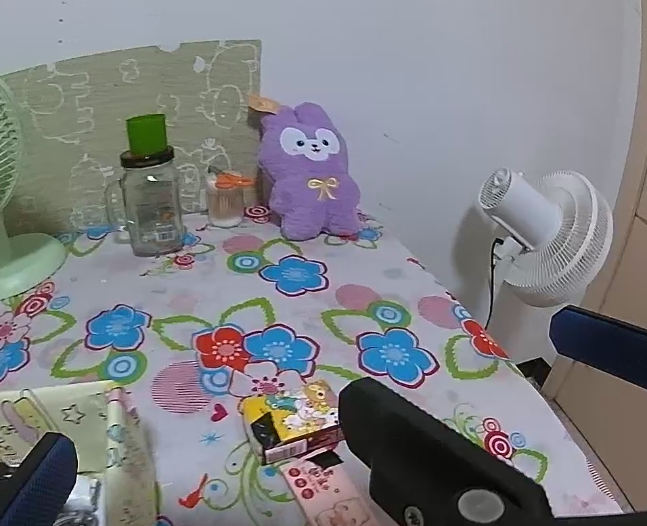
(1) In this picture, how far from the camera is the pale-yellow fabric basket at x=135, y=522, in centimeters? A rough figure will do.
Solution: 16 cm.
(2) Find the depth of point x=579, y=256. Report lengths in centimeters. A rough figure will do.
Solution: 65 cm.
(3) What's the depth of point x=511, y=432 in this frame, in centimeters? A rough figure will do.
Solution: 32 cm.
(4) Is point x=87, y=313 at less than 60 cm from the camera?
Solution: Yes.
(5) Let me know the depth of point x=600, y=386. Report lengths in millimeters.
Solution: 1112 mm.
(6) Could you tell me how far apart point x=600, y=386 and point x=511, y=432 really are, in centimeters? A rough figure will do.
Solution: 113 cm.
